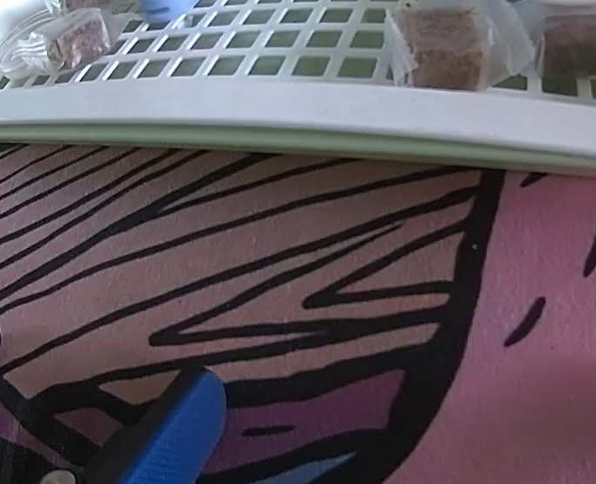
From where this photo was taken, how far away is point [533, 175]?
(a) 0.282 metres (b) 0.066 metres (c) 0.032 metres (d) 0.137 metres
=> d
I want to know how far point [533, 175] is from point [409, 343].
(a) 0.060 metres (b) 0.031 metres (c) 0.015 metres (d) 0.008 metres
=> a
Which is closer to the camera if you compare point [447, 385] and point [192, 48]?
(a) point [447, 385] (b) point [192, 48]
=> a
